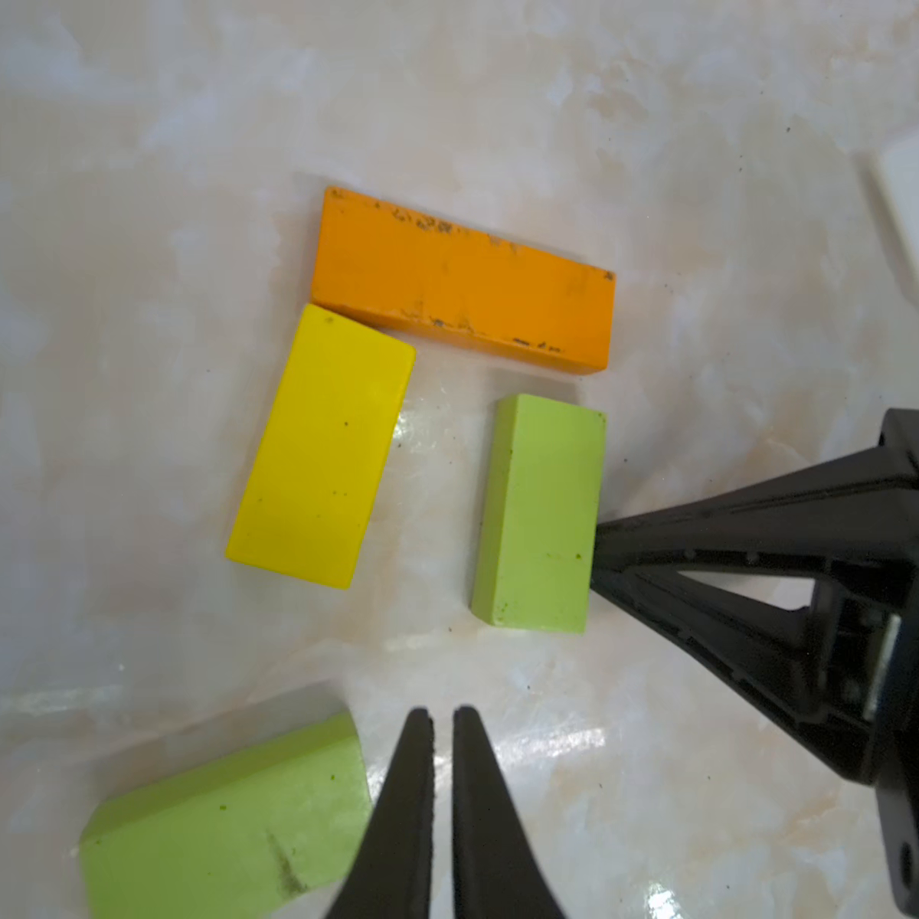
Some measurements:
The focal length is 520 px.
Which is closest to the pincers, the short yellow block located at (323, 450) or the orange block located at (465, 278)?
That would be the short yellow block.

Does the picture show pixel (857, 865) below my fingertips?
Yes.

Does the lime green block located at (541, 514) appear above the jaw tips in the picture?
Yes.

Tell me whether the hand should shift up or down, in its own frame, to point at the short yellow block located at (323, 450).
For pointing at the short yellow block located at (323, 450), the required vertical shift in gripper coordinates is up.

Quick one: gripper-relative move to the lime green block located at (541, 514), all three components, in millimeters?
Travel 26 mm right, 9 mm up and 56 mm forward.

